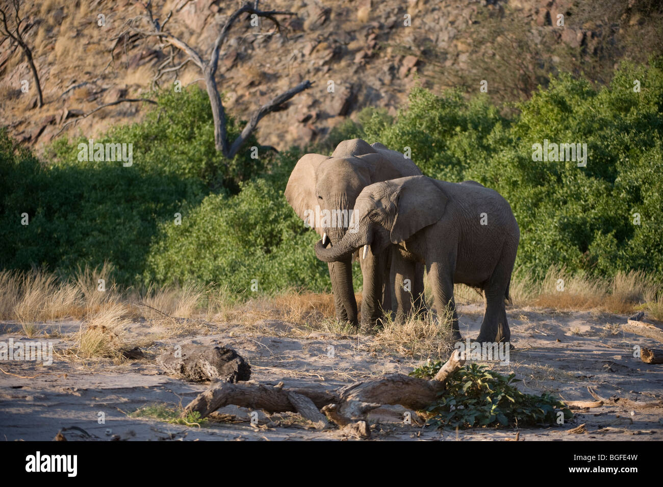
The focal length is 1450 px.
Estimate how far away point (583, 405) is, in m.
13.398
